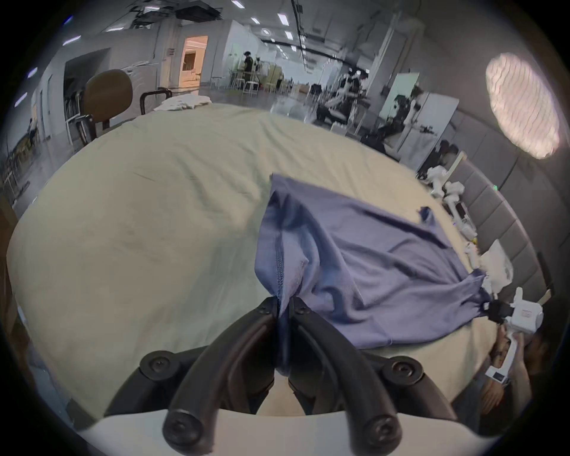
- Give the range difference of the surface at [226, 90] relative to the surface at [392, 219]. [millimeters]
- by 3917 millimeters
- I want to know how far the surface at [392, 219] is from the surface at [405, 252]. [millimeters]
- Roughly 82 millimeters in a straight line.
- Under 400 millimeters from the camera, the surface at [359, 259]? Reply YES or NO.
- YES
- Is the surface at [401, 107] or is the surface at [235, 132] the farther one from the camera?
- The surface at [401, 107] is the farther one.
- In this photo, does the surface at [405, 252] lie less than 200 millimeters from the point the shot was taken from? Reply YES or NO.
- NO
